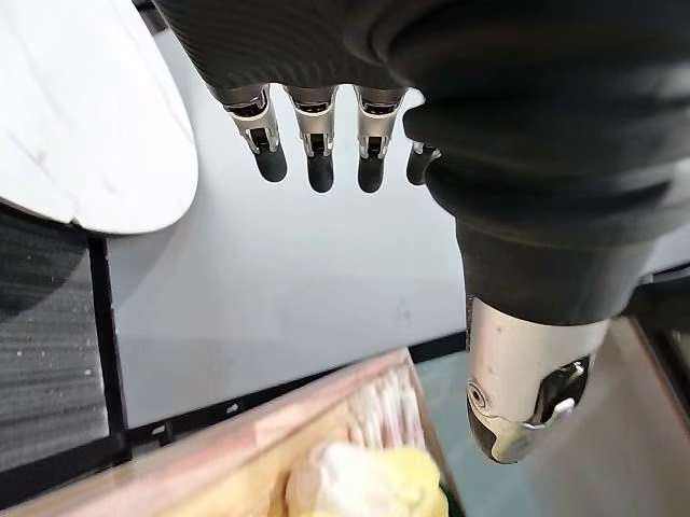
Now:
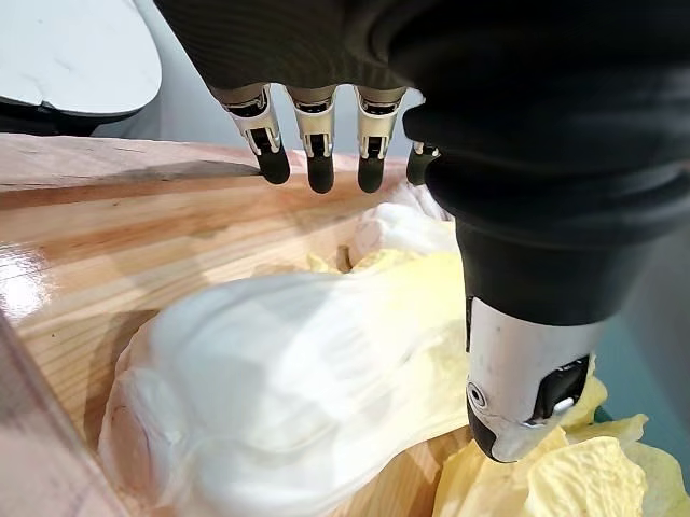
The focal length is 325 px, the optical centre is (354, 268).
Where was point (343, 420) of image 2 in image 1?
out of view
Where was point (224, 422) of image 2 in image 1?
out of view
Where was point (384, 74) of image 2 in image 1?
on the gripper
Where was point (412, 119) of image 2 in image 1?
on the gripper
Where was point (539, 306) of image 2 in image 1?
on the gripper
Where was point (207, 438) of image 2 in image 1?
out of view
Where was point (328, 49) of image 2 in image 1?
on the gripper
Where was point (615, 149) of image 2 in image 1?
on the gripper
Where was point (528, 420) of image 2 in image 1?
on the gripper
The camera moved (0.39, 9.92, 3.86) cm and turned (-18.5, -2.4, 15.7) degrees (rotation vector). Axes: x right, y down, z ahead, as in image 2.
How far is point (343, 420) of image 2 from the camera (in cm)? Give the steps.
In image 1: out of view, so can't triangulate
Depth by eye: about 12.8 cm
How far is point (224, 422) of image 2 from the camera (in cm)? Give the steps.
In image 1: out of view, so can't triangulate
Depth by eye: about 10.6 cm
